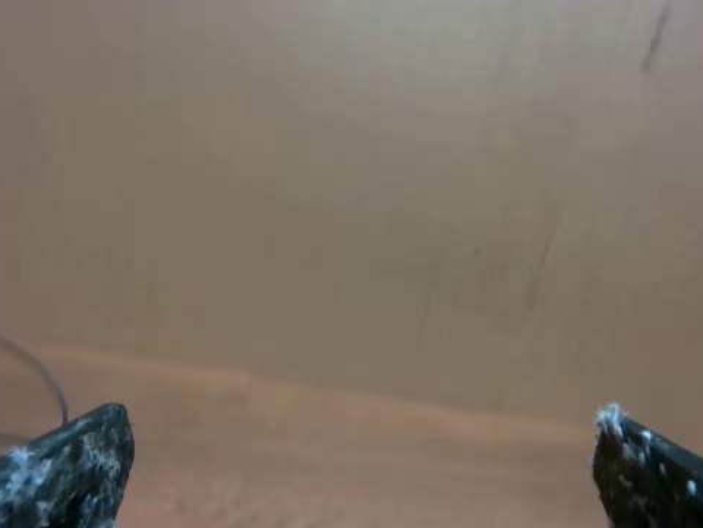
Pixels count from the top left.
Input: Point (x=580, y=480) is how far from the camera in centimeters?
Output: 57.4 cm.
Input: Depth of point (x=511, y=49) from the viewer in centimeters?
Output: 59.2 cm.
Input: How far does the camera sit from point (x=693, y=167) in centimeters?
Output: 63.7 cm.
